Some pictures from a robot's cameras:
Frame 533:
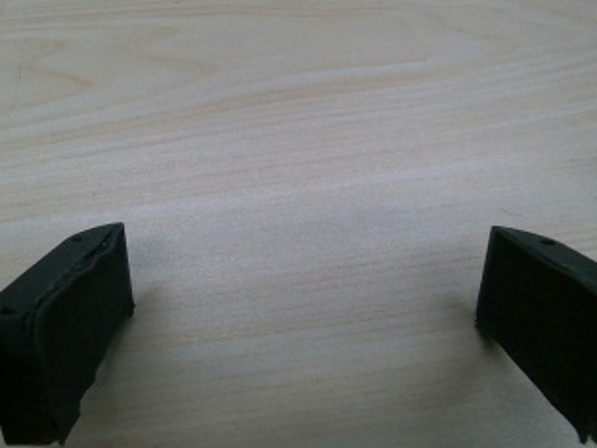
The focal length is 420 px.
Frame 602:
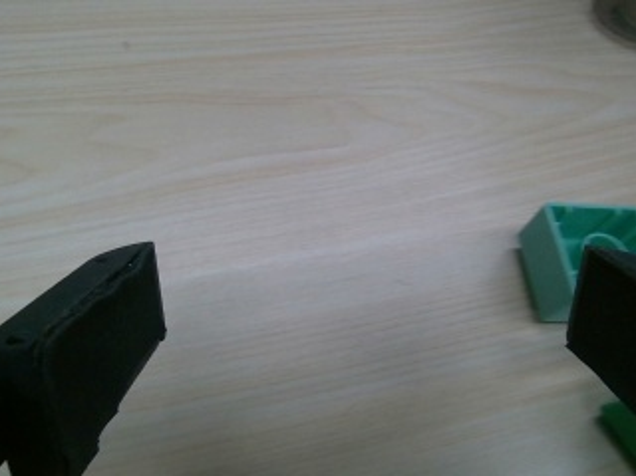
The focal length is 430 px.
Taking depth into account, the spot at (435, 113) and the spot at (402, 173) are 3.8 cm apart.
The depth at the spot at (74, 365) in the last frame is 6.2 cm.
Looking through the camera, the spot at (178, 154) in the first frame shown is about 12.1 cm away.
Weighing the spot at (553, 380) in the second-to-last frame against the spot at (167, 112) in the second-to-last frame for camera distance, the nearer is the spot at (553, 380) in the second-to-last frame.
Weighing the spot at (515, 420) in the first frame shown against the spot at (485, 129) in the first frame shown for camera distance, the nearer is the spot at (515, 420) in the first frame shown.
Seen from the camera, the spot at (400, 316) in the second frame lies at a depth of 13.4 cm.
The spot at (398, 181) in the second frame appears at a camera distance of 16.1 cm.
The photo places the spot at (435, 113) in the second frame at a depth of 18.2 cm.
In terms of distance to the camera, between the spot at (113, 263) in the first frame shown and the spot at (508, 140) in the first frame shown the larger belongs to the spot at (508, 140) in the first frame shown.
